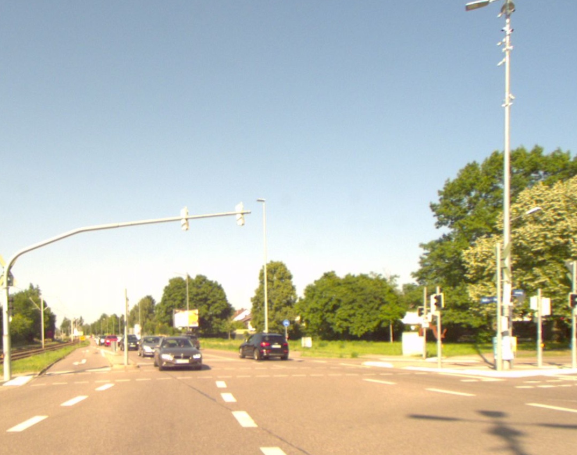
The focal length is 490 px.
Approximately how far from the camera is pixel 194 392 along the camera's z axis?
12.8 meters

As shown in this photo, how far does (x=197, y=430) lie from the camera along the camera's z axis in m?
7.77

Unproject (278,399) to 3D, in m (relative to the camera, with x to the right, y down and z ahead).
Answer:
(-0.24, 4.08, 11.59)

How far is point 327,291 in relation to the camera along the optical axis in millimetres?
74166

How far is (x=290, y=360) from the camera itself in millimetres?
27826

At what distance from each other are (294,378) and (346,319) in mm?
57524

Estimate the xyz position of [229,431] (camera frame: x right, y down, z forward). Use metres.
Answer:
(-0.93, 3.30, 7.65)

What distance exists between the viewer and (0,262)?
16.4 metres

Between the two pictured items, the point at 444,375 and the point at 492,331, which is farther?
the point at 492,331

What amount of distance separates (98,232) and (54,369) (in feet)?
28.9

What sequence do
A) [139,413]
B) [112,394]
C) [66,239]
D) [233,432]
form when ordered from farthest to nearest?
[66,239] → [112,394] → [139,413] → [233,432]

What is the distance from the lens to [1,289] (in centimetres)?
1622

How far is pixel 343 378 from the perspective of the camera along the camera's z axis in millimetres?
17681

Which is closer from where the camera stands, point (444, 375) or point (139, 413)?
point (139, 413)

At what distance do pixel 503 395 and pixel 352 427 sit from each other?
687 cm

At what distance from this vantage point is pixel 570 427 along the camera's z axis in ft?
30.4

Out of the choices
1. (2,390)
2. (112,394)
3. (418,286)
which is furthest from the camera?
(418,286)

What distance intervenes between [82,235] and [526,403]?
1456 cm

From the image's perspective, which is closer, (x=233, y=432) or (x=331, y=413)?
(x=233, y=432)

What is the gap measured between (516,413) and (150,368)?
49.3 feet

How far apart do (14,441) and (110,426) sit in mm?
1750

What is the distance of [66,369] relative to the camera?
2157 centimetres

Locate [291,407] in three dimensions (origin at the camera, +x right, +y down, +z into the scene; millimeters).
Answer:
(61, 3824, 10392)
